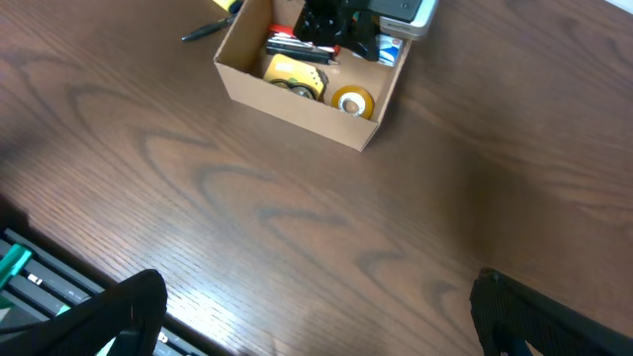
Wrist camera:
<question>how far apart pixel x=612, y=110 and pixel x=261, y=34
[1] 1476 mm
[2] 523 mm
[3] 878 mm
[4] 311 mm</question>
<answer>2</answer>
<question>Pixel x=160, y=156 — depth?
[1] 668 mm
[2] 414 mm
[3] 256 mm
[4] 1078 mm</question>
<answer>2</answer>
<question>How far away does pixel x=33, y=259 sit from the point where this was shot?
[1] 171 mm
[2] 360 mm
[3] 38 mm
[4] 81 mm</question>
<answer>2</answer>
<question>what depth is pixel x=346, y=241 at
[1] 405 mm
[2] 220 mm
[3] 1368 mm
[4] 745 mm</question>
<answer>1</answer>
